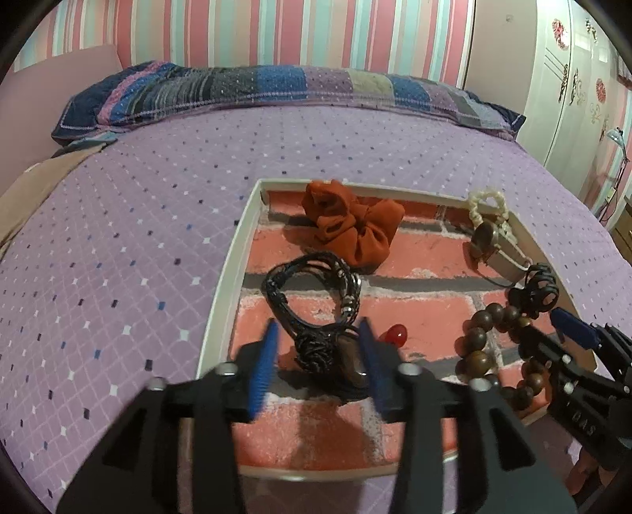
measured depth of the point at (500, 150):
0.636 m.
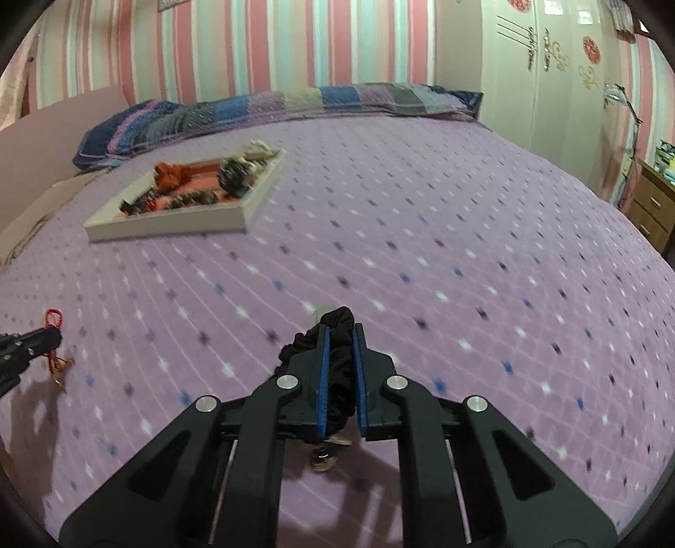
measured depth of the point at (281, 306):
0.195 m.
